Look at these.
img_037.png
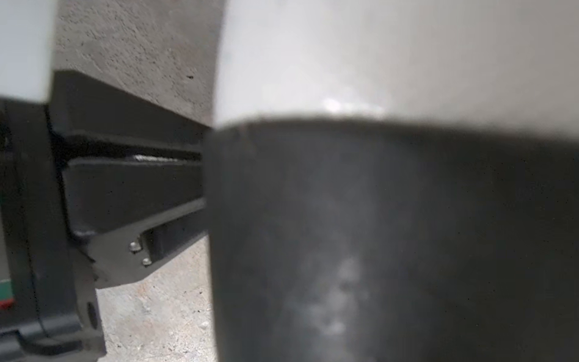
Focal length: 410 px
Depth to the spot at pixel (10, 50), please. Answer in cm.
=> The z-distance from the camera to the spot at pixel (10, 50) is 7.3 cm.
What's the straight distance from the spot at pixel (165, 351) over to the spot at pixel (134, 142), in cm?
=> The direct distance between the spot at pixel (165, 351) and the spot at pixel (134, 142) works out to 16.8 cm.
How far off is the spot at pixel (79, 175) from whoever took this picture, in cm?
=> The distance from the camera to the spot at pixel (79, 175) is 12.9 cm.
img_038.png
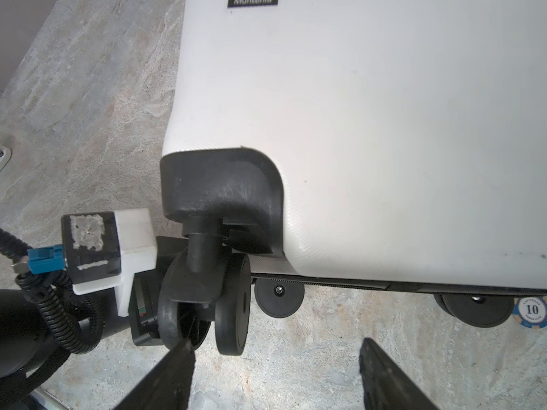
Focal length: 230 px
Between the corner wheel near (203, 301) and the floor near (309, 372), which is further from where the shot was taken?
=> Of the floor near (309, 372) and the corner wheel near (203, 301), the more distant from the viewpoint is the floor.
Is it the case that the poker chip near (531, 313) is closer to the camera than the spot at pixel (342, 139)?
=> No
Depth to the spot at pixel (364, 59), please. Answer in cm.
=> The range from the camera to the spot at pixel (364, 59) is 12.0 cm.
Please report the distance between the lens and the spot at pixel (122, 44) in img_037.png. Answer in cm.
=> The spot at pixel (122, 44) in img_037.png has a depth from the camera of 28.8 cm.
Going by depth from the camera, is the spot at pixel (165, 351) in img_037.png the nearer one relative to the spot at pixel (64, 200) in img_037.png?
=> No
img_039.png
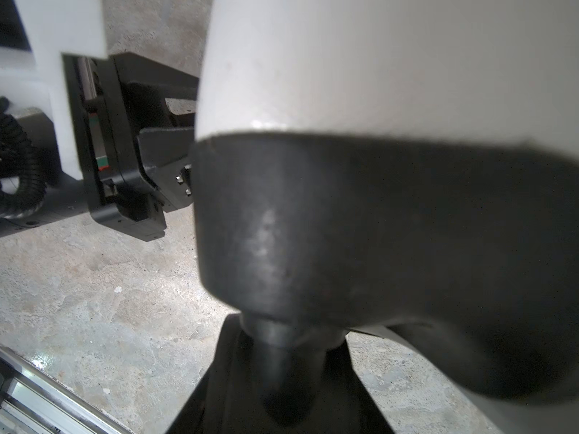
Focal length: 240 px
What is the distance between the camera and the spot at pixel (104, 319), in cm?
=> The picture puts the spot at pixel (104, 319) at a depth of 25.4 cm.
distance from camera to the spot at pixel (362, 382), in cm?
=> The spot at pixel (362, 382) appears at a camera distance of 24.7 cm.
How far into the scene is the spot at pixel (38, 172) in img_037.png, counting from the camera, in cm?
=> The camera is separated from the spot at pixel (38, 172) in img_037.png by 12.5 cm.
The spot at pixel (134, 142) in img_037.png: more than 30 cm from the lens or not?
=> No
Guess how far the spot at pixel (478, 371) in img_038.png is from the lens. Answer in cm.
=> The camera is separated from the spot at pixel (478, 371) in img_038.png by 25.6 cm.
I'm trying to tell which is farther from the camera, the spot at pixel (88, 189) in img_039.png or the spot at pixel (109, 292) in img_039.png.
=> Of the spot at pixel (88, 189) in img_039.png and the spot at pixel (109, 292) in img_039.png, the one with the larger depth is the spot at pixel (109, 292) in img_039.png.
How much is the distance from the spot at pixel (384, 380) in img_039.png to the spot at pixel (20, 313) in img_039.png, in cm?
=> Going straight from the spot at pixel (384, 380) in img_039.png to the spot at pixel (20, 313) in img_039.png covers 41.8 cm.
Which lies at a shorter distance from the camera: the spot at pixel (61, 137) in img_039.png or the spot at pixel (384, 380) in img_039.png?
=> Between the spot at pixel (61, 137) in img_039.png and the spot at pixel (384, 380) in img_039.png, the one that comes first in depth is the spot at pixel (61, 137) in img_039.png.
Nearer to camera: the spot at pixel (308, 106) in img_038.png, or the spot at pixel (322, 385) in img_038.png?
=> Comparing the spot at pixel (308, 106) in img_038.png and the spot at pixel (322, 385) in img_038.png, the smaller distance from the camera belongs to the spot at pixel (308, 106) in img_038.png.
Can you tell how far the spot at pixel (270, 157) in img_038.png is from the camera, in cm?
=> The camera sees the spot at pixel (270, 157) in img_038.png at a depth of 11.2 cm.
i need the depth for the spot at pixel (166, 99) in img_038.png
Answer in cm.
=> The distance between the lens and the spot at pixel (166, 99) in img_038.png is 38.7 cm.
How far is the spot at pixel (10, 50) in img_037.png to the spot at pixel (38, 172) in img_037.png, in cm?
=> The estimated distance from the spot at pixel (38, 172) in img_037.png to the spot at pixel (10, 50) in img_037.png is 6.1 cm.
